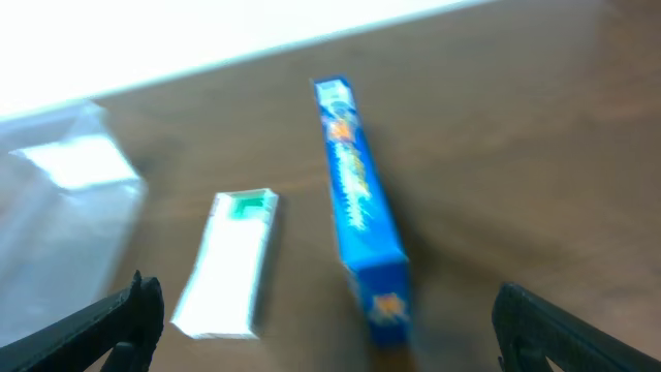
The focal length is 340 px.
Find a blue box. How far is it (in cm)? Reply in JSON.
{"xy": [373, 256], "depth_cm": 14.7}
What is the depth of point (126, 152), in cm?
43.0
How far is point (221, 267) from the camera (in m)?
0.247
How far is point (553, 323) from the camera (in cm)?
7.1
